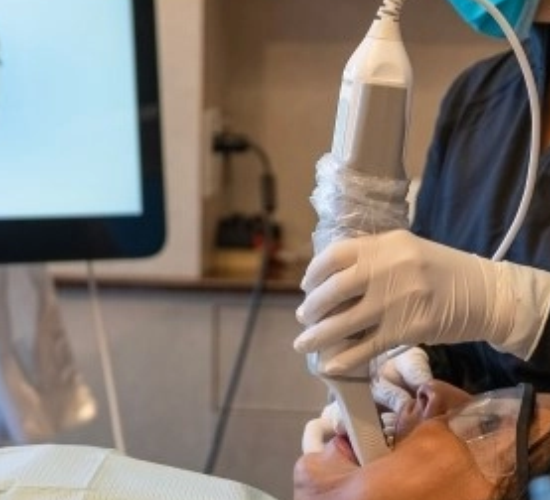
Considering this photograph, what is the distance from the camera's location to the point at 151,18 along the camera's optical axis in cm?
200

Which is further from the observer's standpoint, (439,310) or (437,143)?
(437,143)

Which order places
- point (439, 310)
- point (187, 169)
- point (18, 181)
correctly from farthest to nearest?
point (187, 169) → point (18, 181) → point (439, 310)

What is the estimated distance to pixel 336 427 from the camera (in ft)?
4.97

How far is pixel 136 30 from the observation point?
2.00 meters

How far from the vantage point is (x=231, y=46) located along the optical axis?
2883mm

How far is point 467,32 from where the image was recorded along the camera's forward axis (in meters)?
2.80

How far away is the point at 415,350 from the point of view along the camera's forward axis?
1597 mm

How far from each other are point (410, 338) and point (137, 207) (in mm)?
736

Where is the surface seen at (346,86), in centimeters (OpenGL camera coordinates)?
(6, 14, -138)

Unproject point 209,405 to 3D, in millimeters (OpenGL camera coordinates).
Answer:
(-103, -245, -2652)

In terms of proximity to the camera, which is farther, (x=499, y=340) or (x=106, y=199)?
(x=106, y=199)

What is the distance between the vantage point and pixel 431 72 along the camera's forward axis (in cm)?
282

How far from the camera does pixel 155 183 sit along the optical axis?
6.59ft

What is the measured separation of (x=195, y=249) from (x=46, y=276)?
0.49 meters

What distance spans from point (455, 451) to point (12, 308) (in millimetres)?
886

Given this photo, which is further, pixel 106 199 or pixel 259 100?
pixel 259 100

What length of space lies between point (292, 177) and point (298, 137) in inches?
2.7

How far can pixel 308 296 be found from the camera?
1352 millimetres

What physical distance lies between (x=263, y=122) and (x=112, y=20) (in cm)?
91

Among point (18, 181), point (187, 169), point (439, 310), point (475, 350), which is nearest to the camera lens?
point (439, 310)

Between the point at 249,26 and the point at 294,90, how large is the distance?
14 centimetres

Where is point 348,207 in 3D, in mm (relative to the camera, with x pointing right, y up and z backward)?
(60, 35, -1367)
